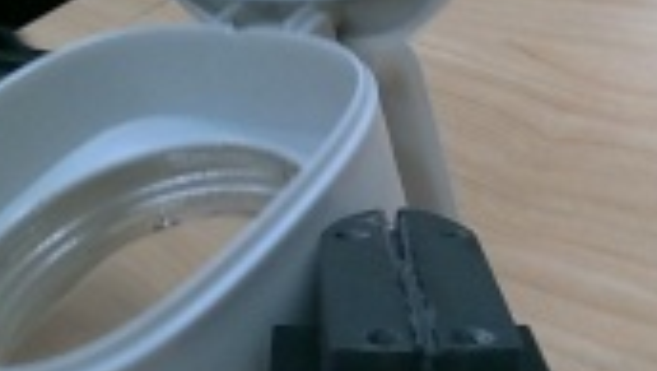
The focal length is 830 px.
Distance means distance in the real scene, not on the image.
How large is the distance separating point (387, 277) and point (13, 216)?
0.337ft

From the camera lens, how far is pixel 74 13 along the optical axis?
1.519ft

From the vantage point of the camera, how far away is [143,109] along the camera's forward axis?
0.597 feet

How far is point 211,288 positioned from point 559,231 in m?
0.16

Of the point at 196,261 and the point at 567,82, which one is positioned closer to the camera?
the point at 196,261

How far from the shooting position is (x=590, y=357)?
193 mm

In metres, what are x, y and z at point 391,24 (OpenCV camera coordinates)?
(0.012, -0.031, 0.163)

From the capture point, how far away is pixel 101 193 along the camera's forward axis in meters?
0.18

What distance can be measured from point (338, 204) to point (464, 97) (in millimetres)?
194

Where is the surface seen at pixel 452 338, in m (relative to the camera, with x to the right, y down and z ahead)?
(0.012, 0.015, 0.081)

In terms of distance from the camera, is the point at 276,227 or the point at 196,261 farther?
the point at 196,261

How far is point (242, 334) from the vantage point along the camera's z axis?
9.5 cm

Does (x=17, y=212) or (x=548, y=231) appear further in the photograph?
(x=548, y=231)

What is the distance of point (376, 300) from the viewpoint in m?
0.09

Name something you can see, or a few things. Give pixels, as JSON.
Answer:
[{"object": "ring-shaped glassy insert", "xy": [105, 239]}]

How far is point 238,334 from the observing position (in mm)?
94

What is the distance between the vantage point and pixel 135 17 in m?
0.44

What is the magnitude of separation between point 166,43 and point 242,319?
0.314ft
